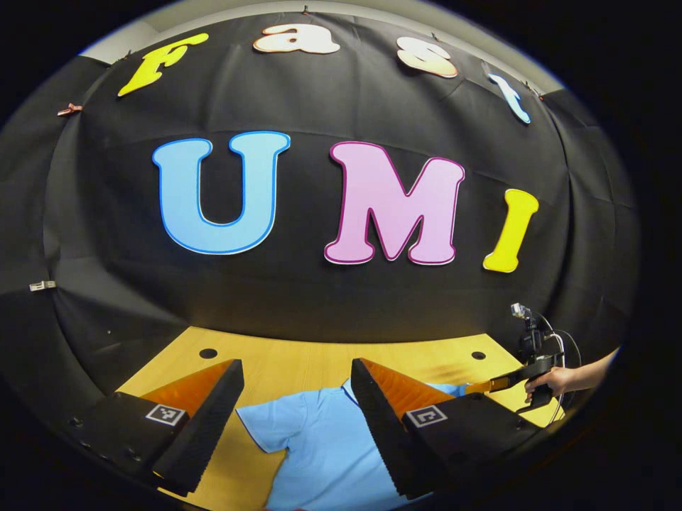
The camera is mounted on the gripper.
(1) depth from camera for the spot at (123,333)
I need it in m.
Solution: around 0.443m
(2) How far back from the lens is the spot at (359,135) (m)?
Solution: around 0.444m
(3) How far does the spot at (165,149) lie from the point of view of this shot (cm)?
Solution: around 35.6cm
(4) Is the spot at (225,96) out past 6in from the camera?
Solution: yes
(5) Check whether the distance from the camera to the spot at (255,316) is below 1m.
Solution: yes
